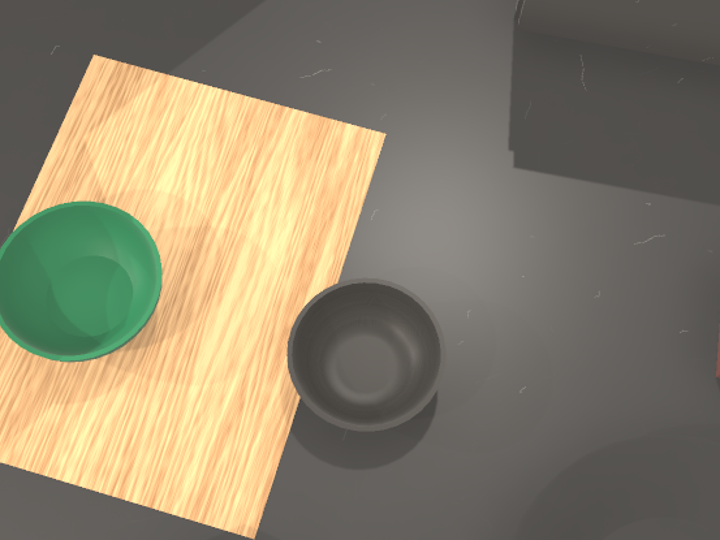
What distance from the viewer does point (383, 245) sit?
0.616 meters

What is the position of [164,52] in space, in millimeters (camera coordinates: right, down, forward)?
(-134, -149, 665)

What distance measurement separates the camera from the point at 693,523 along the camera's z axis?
0.552m

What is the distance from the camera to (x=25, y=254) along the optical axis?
0.591 meters

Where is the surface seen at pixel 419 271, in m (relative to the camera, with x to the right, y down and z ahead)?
(0.038, 0.001, 0.610)

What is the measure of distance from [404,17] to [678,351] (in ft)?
0.970

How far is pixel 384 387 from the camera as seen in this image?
579 millimetres

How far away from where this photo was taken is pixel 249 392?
0.582 meters

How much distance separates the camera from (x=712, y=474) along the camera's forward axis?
55.0 cm

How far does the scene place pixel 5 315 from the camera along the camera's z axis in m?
0.569

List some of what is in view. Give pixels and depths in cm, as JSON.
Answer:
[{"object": "bowl", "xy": [76, 281], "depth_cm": 60.1}]

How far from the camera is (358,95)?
2.147ft
